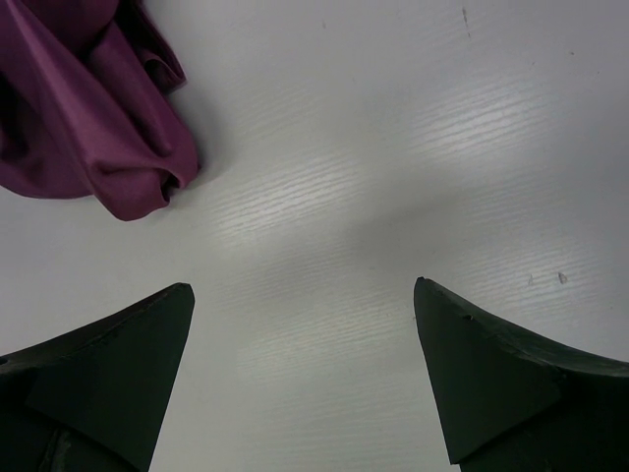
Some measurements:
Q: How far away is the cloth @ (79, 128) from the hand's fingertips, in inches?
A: around 6.8 inches
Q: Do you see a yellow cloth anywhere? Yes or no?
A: no
